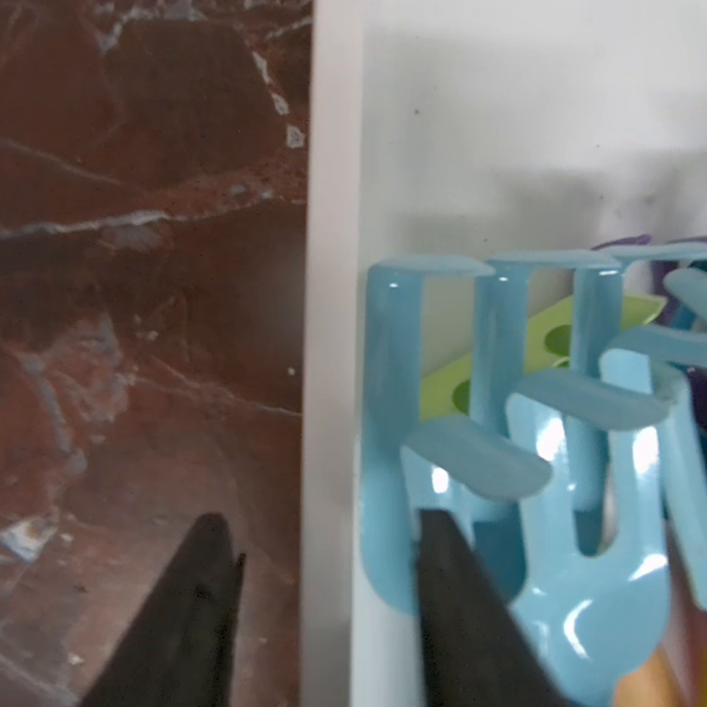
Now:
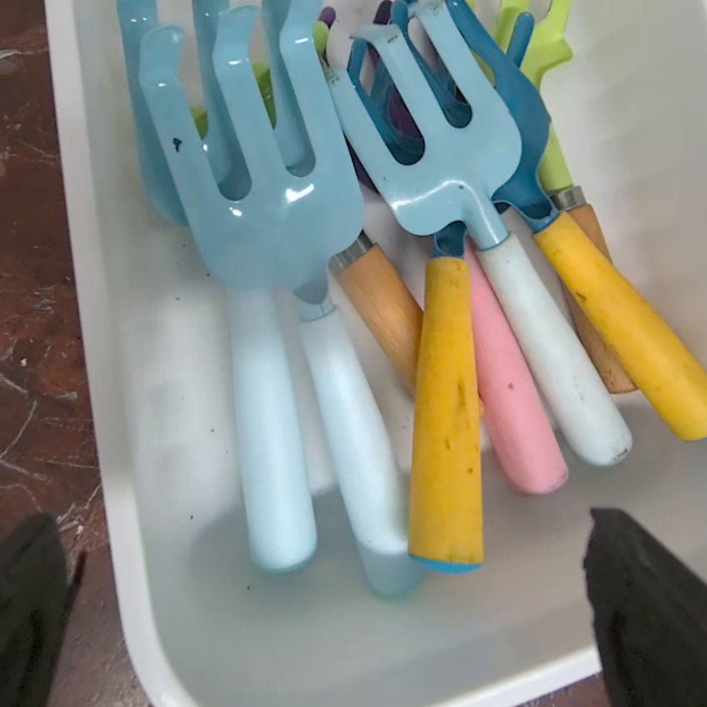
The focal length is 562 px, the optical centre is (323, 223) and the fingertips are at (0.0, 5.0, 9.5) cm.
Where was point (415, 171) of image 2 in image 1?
out of view
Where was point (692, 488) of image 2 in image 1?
out of view
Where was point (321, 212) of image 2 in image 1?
[613, 613]
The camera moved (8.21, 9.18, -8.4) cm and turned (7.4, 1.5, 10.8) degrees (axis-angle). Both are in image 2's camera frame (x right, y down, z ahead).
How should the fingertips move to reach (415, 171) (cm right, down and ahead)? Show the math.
In image 1: out of view, so can't triangulate
Estimated depth ≈ 22.2 cm
Right of the camera ≈ 3.6 cm
Down from the camera ≈ -1.9 cm
From the fingertips = (right, down, depth) - fingertips = (3.6, -1.9, 22.2) - (0.0, 5.0, 9.5) = (3.6, -6.9, 12.7) cm
Between the fingers? no
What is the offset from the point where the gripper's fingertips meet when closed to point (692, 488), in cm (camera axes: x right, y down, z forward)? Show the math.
In image 1: out of view, so can't triangulate
Estimated depth ≈ 22.5 cm
Right of the camera ≈ 14.8 cm
Down from the camera ≈ 10.0 cm
From the fingertips = (right, down, depth) - fingertips = (14.8, 10.0, 22.5) - (0.0, 5.0, 9.5) = (14.8, 5.0, 13.0) cm
Between the fingers? no
